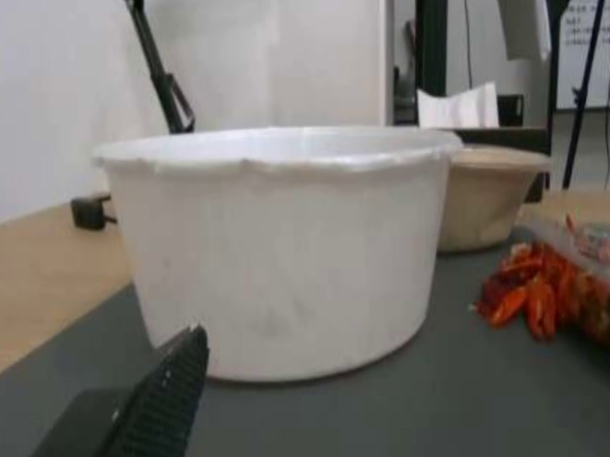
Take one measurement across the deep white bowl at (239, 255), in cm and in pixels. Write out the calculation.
Actual size ≈ 16.9 cm
Opposite edges: (130, 258), (435, 250)
Size in the image = sqrt((435 - 130)^2 + (258 - 250)^2) = 305 px
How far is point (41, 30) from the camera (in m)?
0.763
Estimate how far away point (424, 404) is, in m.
0.242
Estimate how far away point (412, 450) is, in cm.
21.1
